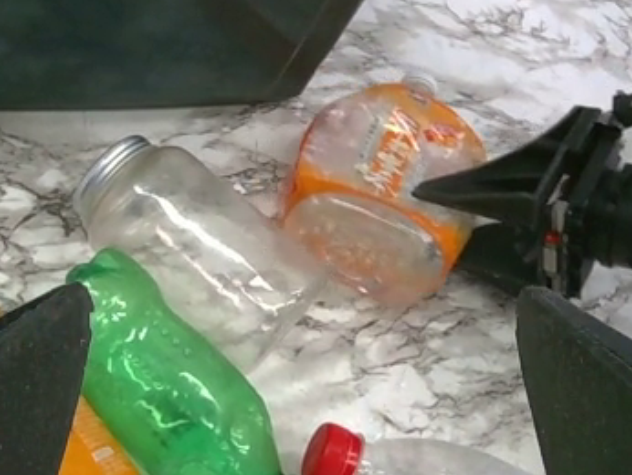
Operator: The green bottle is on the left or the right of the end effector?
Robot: left
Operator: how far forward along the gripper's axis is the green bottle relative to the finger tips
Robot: 5.1 centimetres
